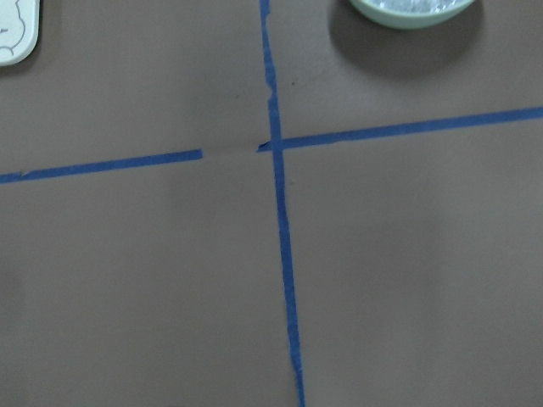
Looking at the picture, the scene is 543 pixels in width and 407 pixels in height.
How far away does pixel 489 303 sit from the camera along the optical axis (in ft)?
1.057

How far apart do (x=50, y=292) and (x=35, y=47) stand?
0.257 m

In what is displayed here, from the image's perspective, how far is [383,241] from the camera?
34.0cm

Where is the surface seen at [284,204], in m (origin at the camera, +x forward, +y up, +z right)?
(0.357, -0.002, 0.011)

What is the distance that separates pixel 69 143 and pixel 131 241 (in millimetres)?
122

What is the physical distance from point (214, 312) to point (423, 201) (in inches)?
8.26

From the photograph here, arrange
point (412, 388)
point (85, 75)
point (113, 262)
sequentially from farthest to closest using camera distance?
point (85, 75), point (113, 262), point (412, 388)

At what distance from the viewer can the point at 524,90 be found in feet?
1.103

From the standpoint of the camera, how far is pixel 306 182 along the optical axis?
1.168 feet

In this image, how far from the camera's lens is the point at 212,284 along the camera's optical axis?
0.359 m

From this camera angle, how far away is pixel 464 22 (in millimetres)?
350

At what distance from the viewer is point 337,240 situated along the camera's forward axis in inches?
13.63

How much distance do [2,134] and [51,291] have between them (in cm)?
17.4

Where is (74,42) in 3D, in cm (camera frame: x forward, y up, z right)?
(40.9, 16.7, -20.7)

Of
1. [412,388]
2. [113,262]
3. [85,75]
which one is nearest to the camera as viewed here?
[412,388]

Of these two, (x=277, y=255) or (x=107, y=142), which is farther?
(x=107, y=142)

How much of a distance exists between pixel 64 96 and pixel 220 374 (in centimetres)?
31.7

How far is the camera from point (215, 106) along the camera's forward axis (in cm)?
37.7

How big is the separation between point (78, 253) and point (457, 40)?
406 millimetres

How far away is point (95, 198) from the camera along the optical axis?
38.6 cm

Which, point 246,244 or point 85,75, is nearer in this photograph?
point 246,244

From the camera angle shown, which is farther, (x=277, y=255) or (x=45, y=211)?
(x=45, y=211)

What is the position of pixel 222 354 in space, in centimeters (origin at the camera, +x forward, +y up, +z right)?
(35.1, -13.6, -4.5)
